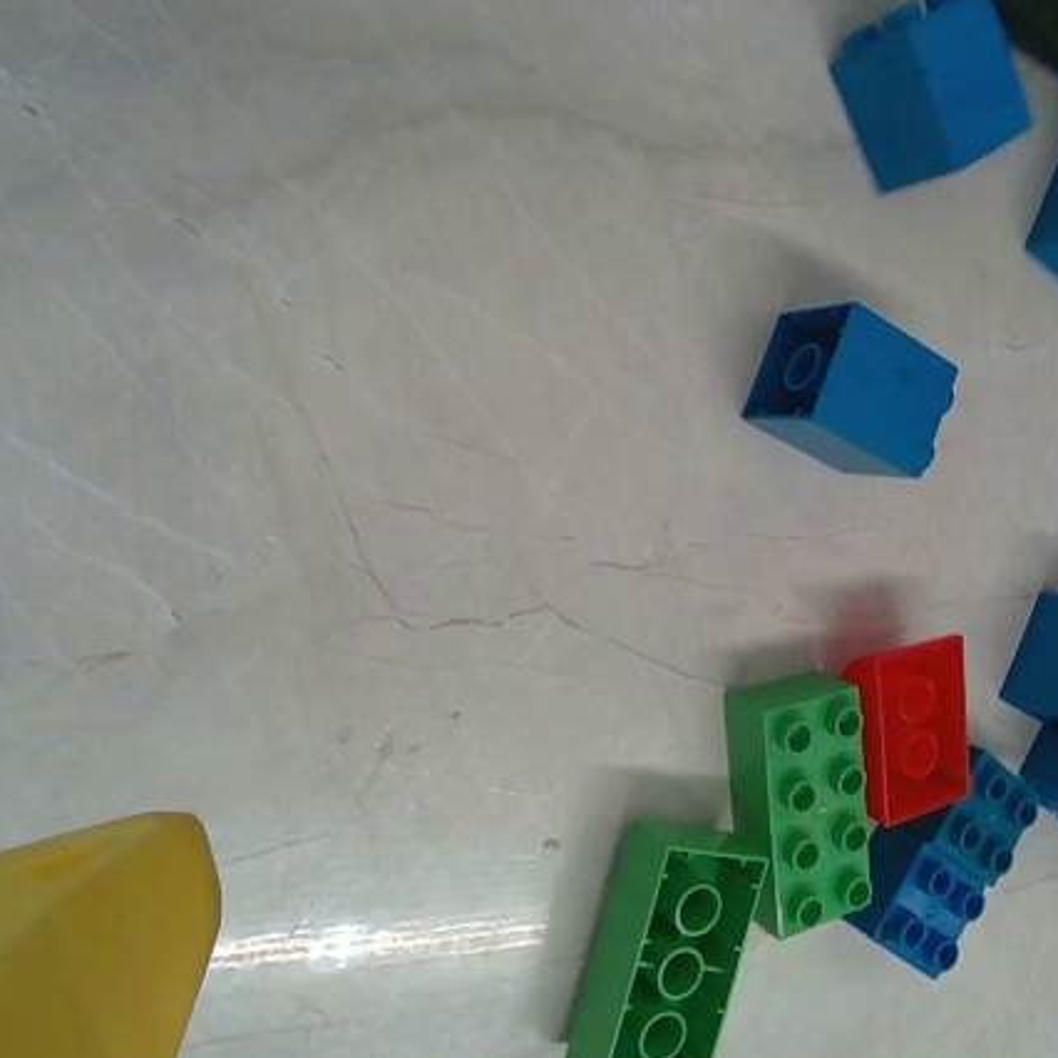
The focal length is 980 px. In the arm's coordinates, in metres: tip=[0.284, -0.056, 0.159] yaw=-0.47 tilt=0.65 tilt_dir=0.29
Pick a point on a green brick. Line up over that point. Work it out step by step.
Green brick: at (681, 895)
Where the gripper would land: (348, 644)
Offset right in the picture: about 0.075 m
Offset up in the picture: about -0.065 m
Picture right, in the arm's axes = (cos(yaw), sin(yaw)) = (cos(-0.47), sin(-0.47)) = (0.892, -0.453)
Picture up, in the arm's axes = (-sin(yaw), cos(yaw)) = (0.453, 0.892)
Move = offset right * picture right + offset up * picture up = 0.075 * (0.892, -0.453) + (-0.065) * (0.453, 0.892) = (0.037, -0.092) m
Goal = tip + move = (0.284, -0.056) + (0.037, -0.092) = (0.321, -0.148) m
Length of the move = sqrt(0.037^2 + (-0.092)^2) = 0.099 m
Already lined up (within 0.02 m)? 0.099 >= 0.02, so no
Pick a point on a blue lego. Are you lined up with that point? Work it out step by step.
Blue lego: at (848, 386)
Where the gripper would land: (348, 644)
Offset right in the picture: about 0.112 m
Offset up in the picture: about 0.059 m
Picture right, in the arm's axes = (cos(yaw), sin(yaw)) = (cos(-0.47), sin(-0.47)) = (0.892, -0.453)
Picture up, in the arm's axes = (-sin(yaw), cos(yaw)) = (0.453, 0.892)
Move = offset right * picture right + offset up * picture up = 0.112 * (0.892, -0.453) + 0.059 * (0.453, 0.892) = (0.127, 0.002) m
Goal = tip + move = (0.284, -0.056) + (0.127, 0.002) = (0.411, -0.054) m
Length of the move = sqrt(0.127^2 + 0.002^2) = 0.127 m
Lined up (within 0.02 m)? 0.127 >= 0.02, so no
